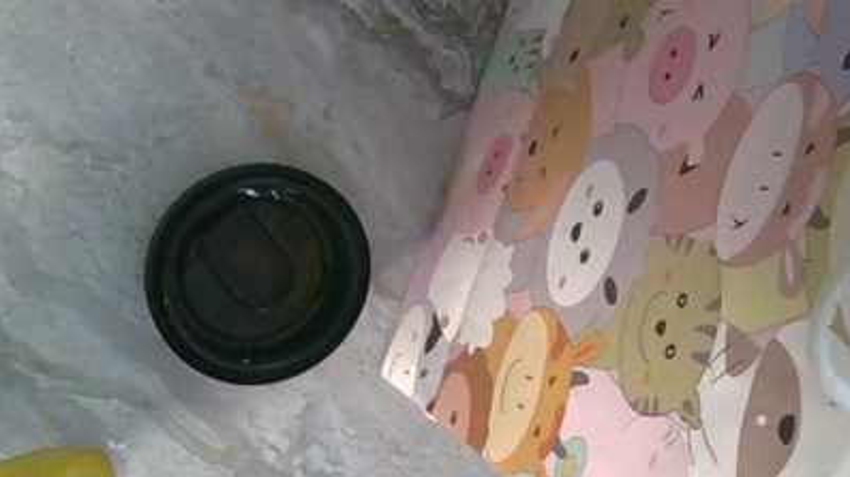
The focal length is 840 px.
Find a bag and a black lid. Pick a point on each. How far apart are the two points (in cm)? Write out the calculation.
Bag: at (666, 298), depth ≈ 24.2 cm
Black lid: at (257, 257), depth ≈ 36.0 cm
Offset in the image plane ≈ 15.5 cm
Depth offset = 36.0 - 24.2 = 11.8 cm
Distance = √(offset in the image plane² + depth offset²) = √(15.5² + 11.8²) = 19.5 cm
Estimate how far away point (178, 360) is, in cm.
35.8
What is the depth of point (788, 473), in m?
0.184
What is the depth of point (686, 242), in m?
0.243
